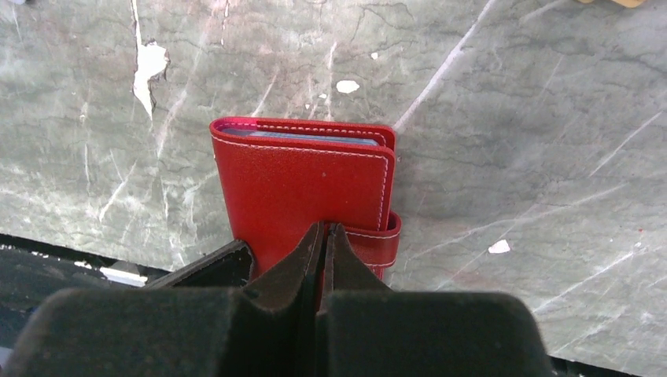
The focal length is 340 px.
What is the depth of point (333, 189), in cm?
14.0
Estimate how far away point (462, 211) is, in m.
0.157
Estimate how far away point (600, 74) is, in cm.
11.9
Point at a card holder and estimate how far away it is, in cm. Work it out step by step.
Pixel: (299, 181)
Edge pixels: (224, 196), (391, 198)
Size in the image = √((391 − 224)² + (198 − 196)²) = 167 px
Real size ≈ 7.3 cm
Depth = focal length × real size ÷ size in the image = 340 × 7.3 ÷ 167 = 14.9 cm
